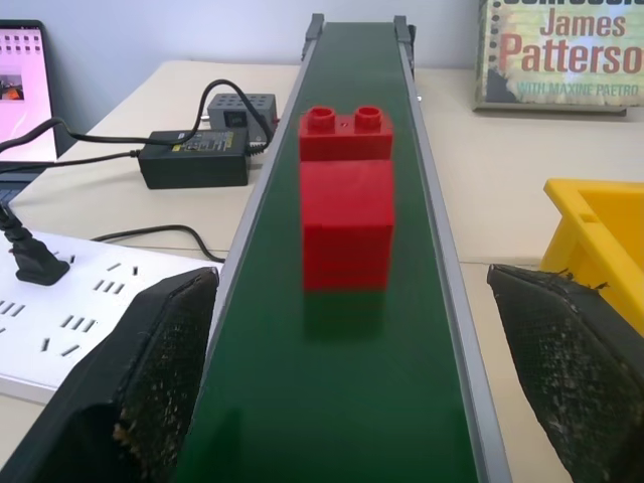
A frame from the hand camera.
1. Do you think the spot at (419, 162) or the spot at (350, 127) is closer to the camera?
The spot at (350, 127).
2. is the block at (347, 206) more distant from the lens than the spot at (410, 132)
No.
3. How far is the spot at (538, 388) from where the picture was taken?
3.1 inches.
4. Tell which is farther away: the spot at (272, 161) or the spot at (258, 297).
The spot at (272, 161).
